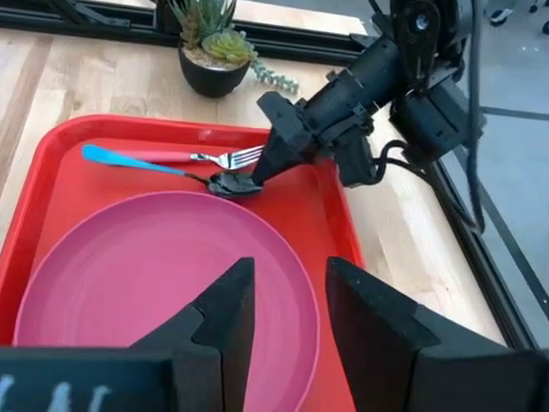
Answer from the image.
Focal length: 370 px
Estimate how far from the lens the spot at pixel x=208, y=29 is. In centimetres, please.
47.9 centimetres
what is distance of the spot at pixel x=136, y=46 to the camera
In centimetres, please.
55.5 centimetres
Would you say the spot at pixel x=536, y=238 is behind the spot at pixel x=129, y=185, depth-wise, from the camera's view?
yes
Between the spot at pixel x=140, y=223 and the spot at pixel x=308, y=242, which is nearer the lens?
the spot at pixel x=140, y=223
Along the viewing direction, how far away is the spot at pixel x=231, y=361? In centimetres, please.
6.5 centimetres
